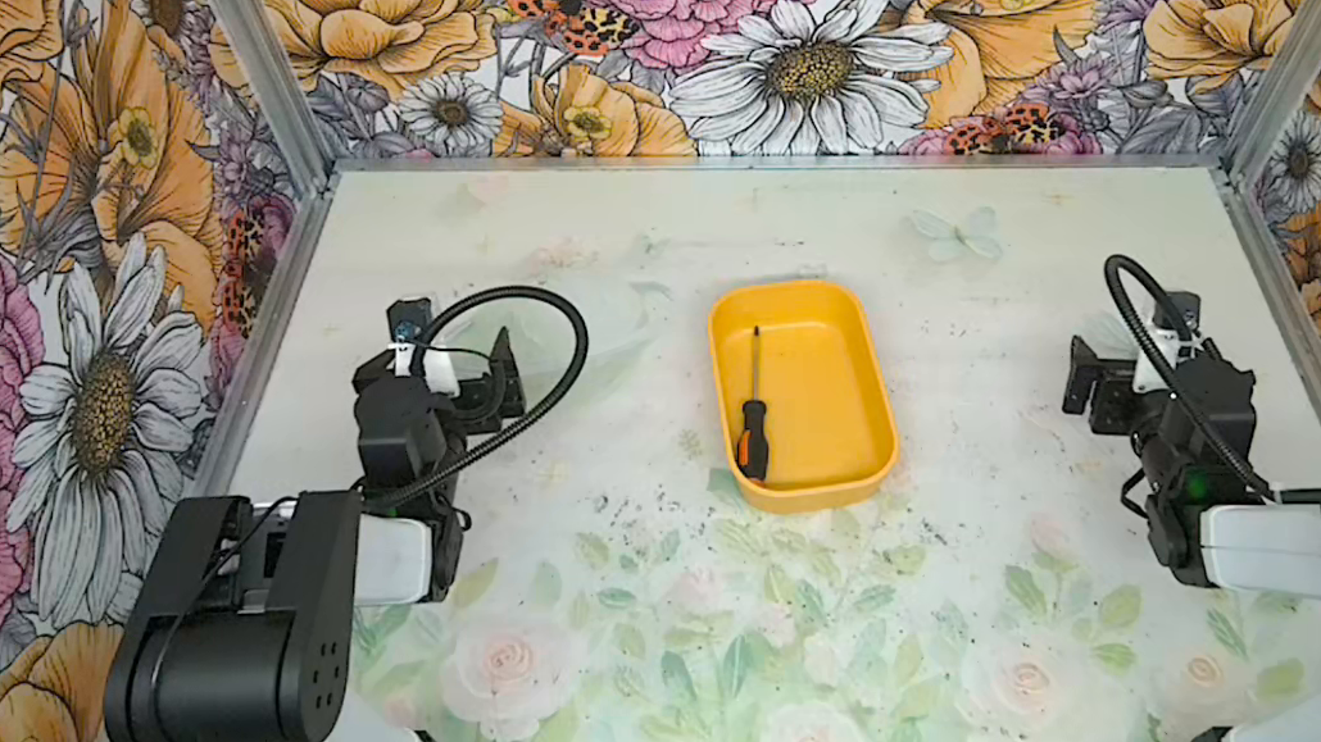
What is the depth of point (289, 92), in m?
1.160
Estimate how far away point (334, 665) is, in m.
0.491
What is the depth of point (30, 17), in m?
0.773
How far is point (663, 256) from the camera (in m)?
1.151
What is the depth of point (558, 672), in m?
0.844
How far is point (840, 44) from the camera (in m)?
1.146
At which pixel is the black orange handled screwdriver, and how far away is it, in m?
(753, 459), 0.958 m
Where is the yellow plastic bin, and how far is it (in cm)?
(808, 351), 105.6 cm
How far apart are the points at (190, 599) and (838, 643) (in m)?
0.551
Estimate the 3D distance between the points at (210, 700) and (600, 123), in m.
0.868
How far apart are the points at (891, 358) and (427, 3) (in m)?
0.650
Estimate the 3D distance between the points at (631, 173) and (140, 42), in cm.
54.6
